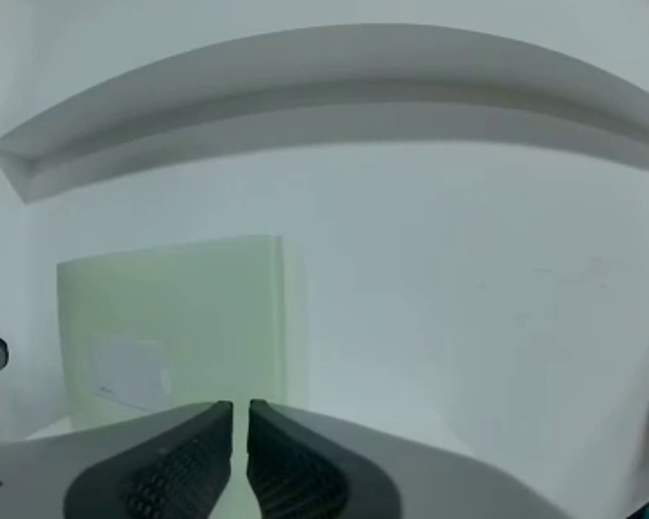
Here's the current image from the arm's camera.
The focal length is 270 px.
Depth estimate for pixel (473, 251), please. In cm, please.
Maybe 53.6 cm.

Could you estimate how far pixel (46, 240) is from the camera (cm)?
47.7 cm or so.

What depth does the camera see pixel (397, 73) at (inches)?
Roughly 20.9 in from the viewpoint.

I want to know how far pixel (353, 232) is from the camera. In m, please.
Pixel (353, 232) sits about 0.524 m away.

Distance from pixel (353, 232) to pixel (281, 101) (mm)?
Around 326 mm.

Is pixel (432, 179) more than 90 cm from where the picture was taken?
Nope

